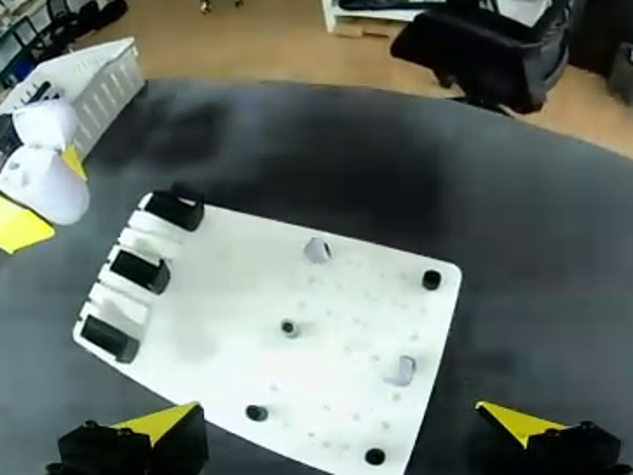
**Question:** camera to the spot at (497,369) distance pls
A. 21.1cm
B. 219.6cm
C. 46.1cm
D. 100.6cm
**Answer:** A.

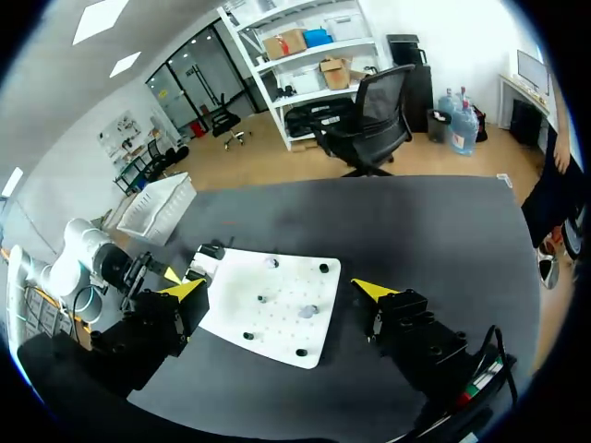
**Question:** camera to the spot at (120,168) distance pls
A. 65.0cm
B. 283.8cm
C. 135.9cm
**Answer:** B.

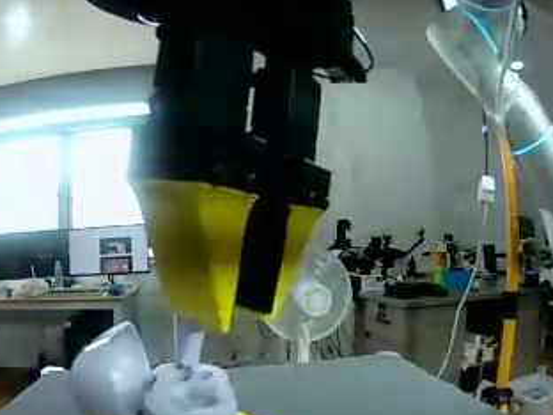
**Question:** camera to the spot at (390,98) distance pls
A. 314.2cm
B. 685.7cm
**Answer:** A.

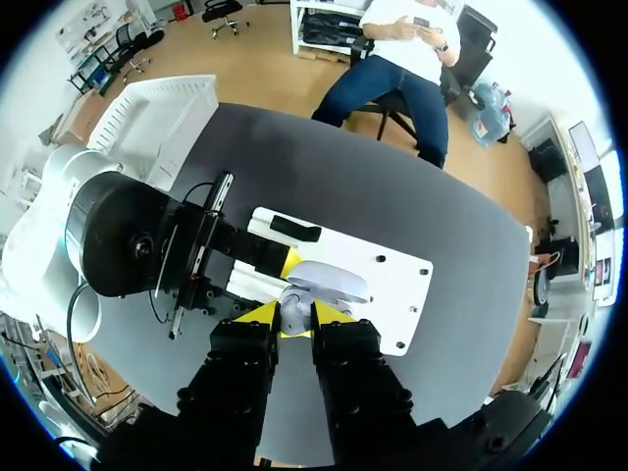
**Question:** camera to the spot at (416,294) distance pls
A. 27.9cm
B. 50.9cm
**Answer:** A.

